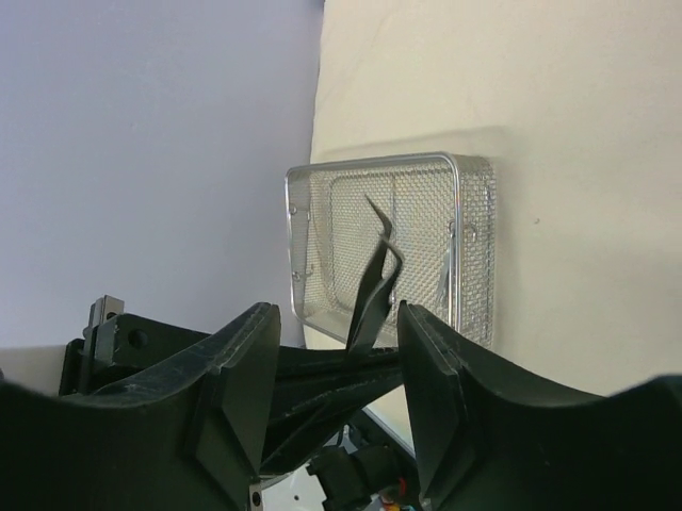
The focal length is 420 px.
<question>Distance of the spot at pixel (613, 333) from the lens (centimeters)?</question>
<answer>Roughly 35.3cm.</answer>
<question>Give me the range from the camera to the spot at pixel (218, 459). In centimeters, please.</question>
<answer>7.8cm from the camera.</answer>
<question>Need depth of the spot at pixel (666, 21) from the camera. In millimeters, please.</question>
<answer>300mm.</answer>
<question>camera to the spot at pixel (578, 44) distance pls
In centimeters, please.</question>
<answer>Around 35.0cm.</answer>
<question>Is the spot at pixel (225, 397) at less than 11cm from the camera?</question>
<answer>Yes</answer>
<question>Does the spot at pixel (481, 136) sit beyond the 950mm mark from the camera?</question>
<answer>No</answer>
